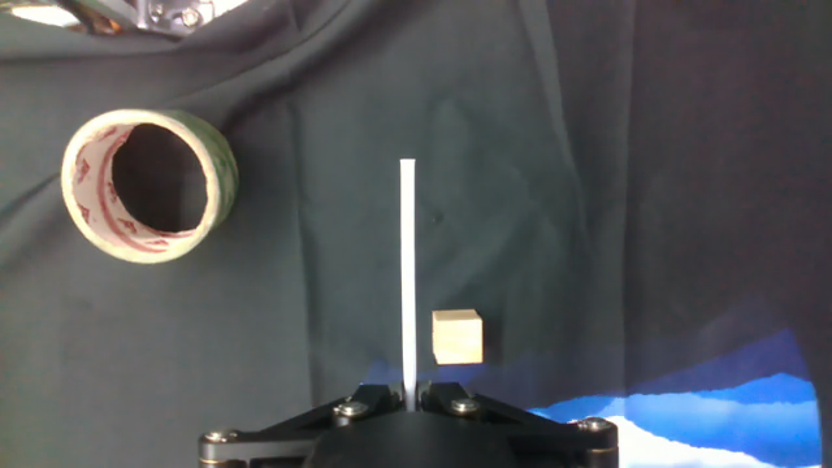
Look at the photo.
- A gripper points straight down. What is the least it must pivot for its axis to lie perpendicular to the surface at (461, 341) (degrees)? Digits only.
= 4
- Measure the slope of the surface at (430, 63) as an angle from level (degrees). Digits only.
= 0
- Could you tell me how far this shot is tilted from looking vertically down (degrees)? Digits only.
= 7
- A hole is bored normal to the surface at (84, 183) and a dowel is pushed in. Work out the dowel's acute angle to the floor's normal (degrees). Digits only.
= 86
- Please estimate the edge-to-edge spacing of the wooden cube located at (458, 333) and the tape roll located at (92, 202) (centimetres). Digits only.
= 14
